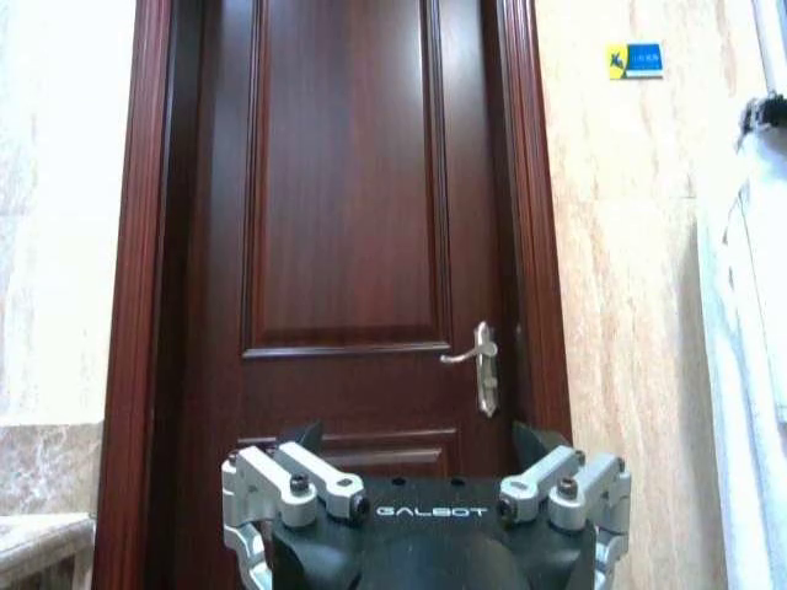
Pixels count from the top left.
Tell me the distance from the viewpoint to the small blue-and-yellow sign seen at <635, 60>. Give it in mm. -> 872 mm, roughly.
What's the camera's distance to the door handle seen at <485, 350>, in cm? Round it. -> That's 84 cm.
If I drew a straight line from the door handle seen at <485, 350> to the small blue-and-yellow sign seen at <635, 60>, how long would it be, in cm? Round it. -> 58 cm or so.
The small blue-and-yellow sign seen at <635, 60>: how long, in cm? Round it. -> It measures roughly 12 cm.
